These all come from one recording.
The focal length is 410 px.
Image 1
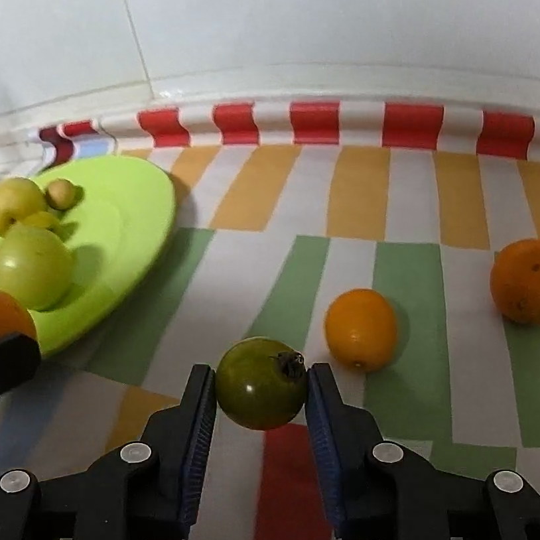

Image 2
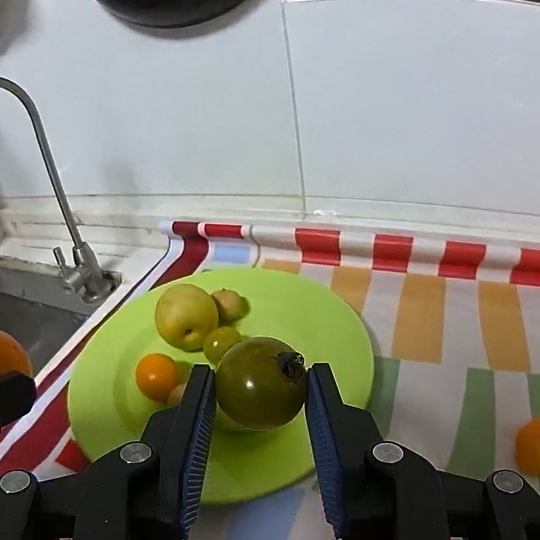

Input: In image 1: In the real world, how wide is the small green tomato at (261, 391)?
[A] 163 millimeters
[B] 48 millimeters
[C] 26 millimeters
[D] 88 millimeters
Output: [C] 26 millimeters
